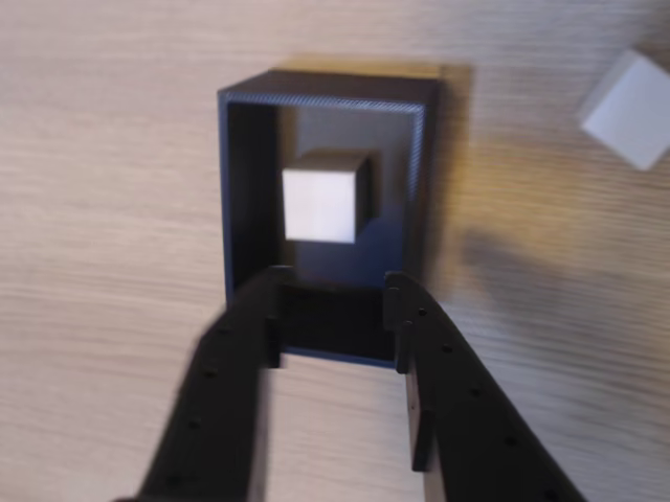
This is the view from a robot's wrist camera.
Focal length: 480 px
The distance between the camera and the black box seen at [243, 188] comes out to 136 mm.
A straight line from the black box seen at [243, 188] to the spot at pixel [442, 459] would be 94 mm long.
Between the spot at pixel [218, 483] and the spot at pixel [454, 382], the one that comes first in depth is the spot at pixel [218, 483].
From the spot at pixel [454, 382] to the spot at pixel [537, 457] it is 23 mm.
